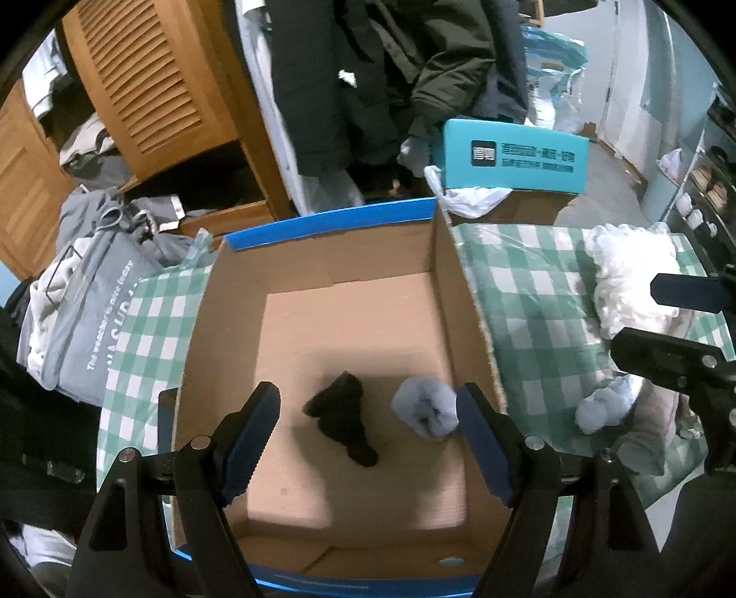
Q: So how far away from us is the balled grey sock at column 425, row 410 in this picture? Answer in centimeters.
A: 21.5 centimetres from the camera.
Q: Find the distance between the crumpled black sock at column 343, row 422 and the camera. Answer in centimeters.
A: The depth is 23.2 centimetres.
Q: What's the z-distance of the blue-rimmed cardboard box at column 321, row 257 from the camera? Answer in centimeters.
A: The camera is 30.2 centimetres from the blue-rimmed cardboard box at column 321, row 257.
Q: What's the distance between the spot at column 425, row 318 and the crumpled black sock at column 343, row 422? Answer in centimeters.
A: Just about 14.2 centimetres.
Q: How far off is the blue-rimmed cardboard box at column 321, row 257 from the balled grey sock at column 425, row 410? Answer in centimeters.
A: That's roughly 19.0 centimetres.
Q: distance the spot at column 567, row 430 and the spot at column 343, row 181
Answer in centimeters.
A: 77.1 centimetres or so.
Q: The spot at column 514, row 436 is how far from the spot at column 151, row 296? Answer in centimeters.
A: It's about 52.9 centimetres.
